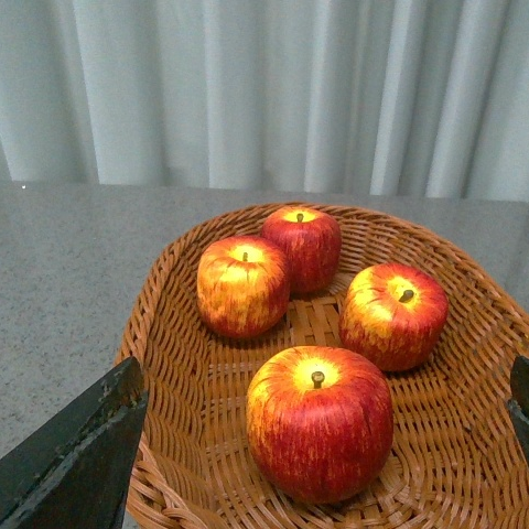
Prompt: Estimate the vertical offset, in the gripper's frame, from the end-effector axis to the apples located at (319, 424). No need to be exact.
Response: Down: 3 in.

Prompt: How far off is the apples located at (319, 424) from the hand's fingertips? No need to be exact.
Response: 4 in.

